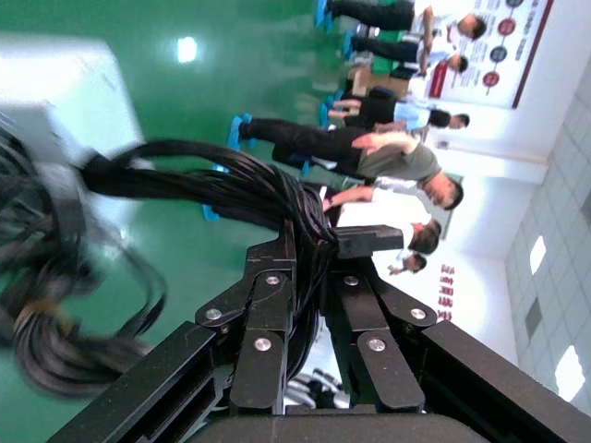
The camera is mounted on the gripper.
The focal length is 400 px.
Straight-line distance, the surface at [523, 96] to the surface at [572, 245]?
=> Approx. 2.35m
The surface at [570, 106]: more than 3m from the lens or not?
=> Yep
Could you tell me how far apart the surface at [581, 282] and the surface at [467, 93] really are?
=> Approx. 3.16m
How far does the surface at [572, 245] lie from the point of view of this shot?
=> Approx. 4.69m
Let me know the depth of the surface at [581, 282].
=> Approx. 4.32m
